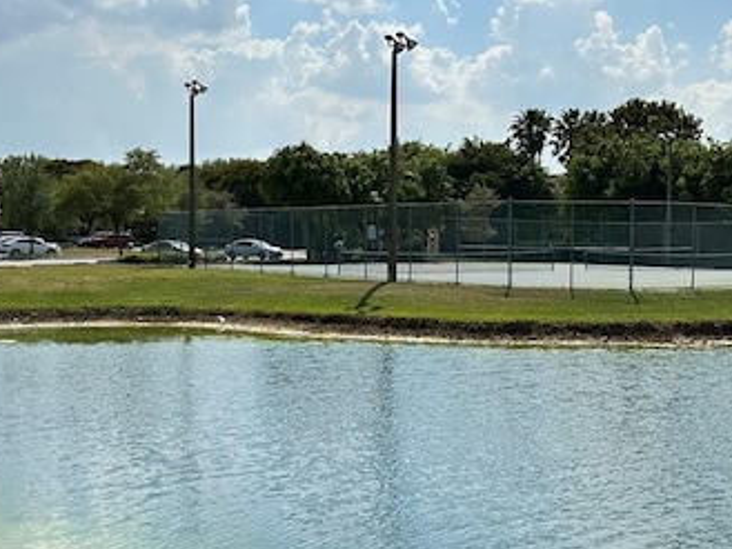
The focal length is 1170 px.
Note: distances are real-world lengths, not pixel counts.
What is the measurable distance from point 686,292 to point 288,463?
80.7 ft

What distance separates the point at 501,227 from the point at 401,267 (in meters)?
10.9

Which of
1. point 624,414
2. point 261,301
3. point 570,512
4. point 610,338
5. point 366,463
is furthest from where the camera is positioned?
point 261,301

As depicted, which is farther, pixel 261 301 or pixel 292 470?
pixel 261 301

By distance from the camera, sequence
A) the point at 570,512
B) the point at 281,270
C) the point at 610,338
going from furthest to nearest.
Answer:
1. the point at 281,270
2. the point at 610,338
3. the point at 570,512

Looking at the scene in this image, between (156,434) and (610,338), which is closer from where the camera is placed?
(156,434)

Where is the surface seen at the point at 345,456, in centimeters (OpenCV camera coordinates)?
(-28, 260, 1688)

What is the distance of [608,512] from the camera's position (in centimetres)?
1369

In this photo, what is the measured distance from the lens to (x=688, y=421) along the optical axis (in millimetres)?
19786

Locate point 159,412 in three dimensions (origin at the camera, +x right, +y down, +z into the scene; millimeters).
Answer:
(-3604, 2399, 20810)

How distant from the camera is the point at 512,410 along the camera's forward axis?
20.9 m

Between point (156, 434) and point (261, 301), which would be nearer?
point (156, 434)

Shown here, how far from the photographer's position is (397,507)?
14.0 meters

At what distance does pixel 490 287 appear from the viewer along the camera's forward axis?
39.8 meters

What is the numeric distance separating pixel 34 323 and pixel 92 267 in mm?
16014

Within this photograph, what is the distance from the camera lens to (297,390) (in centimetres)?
2353

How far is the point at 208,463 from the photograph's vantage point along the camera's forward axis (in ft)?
54.3

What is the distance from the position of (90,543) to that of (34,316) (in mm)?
26755

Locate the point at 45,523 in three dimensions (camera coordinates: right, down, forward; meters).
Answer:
(-3.51, 2.73, 13.23)

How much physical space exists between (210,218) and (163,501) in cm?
4756

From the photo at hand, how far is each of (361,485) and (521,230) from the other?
42.7 m

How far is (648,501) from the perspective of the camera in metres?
14.2

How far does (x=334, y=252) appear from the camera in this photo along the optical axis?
55.2m
